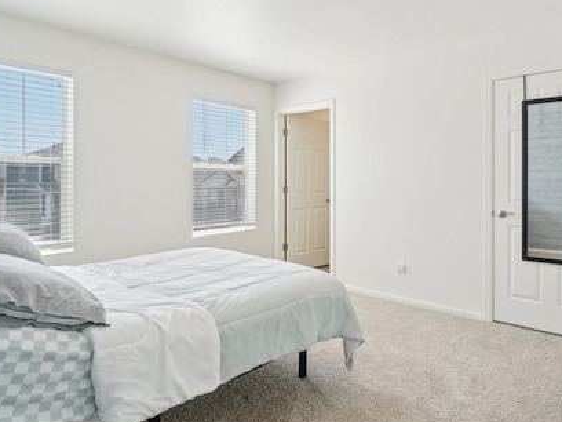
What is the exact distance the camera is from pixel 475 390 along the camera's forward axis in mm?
2317

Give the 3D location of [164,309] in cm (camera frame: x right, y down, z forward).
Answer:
(-49, 42, 183)

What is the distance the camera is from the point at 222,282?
7.63 ft

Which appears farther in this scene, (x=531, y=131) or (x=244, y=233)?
(x=244, y=233)

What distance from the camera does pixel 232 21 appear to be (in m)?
3.13

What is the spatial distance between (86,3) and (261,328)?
99.5 inches

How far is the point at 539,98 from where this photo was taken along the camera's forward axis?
9.95ft

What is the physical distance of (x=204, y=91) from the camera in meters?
4.42

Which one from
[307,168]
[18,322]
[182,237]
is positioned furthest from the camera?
[307,168]

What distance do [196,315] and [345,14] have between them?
7.77 feet

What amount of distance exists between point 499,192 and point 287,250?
274cm

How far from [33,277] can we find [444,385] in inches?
85.3

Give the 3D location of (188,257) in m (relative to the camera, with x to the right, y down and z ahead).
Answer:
(-0.64, 0.32, 2.96)

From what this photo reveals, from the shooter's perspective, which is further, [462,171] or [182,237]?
[182,237]

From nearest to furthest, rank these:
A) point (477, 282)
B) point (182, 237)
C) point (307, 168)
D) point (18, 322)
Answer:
1. point (18, 322)
2. point (477, 282)
3. point (182, 237)
4. point (307, 168)

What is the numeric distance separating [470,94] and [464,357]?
217 centimetres

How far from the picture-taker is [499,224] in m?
3.34

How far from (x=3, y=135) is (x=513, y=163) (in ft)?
13.2

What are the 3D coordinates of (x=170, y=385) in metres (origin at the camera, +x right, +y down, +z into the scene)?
(-0.42, 0.67, 1.66)

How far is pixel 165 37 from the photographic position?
11.6ft

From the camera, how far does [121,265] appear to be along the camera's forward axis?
2.75 m

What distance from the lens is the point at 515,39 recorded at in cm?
312

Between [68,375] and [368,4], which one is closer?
[68,375]
